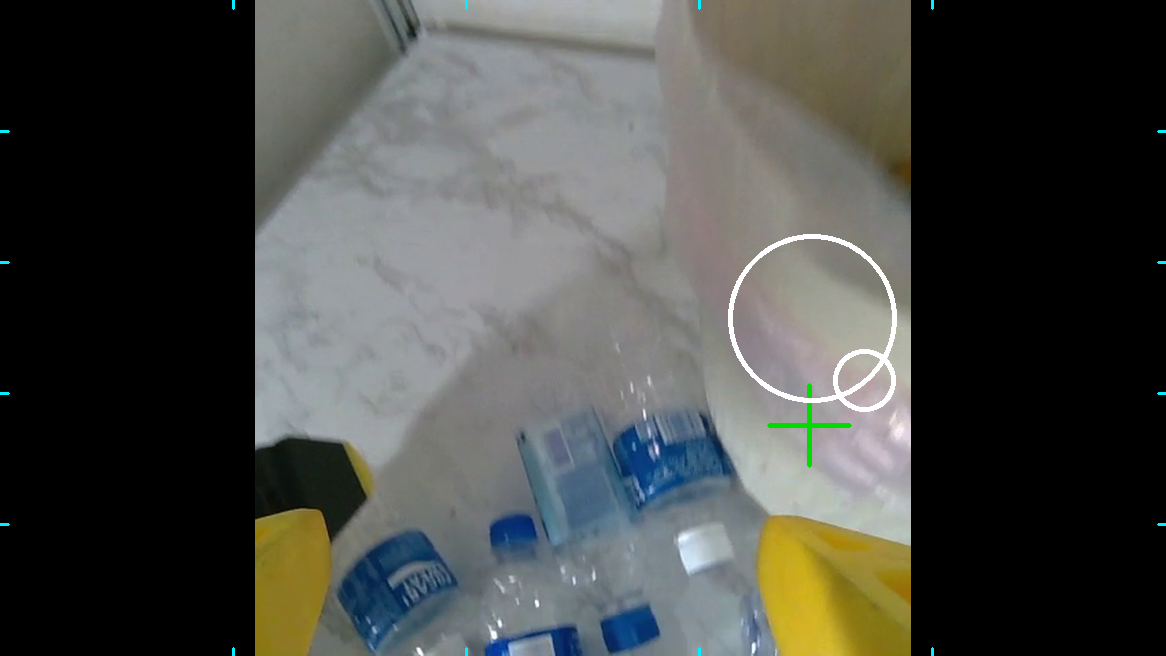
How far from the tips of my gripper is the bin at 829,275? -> About 0.074 m.
